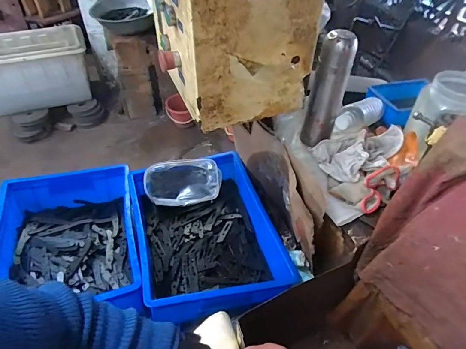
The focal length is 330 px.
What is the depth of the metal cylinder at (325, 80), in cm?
67.0
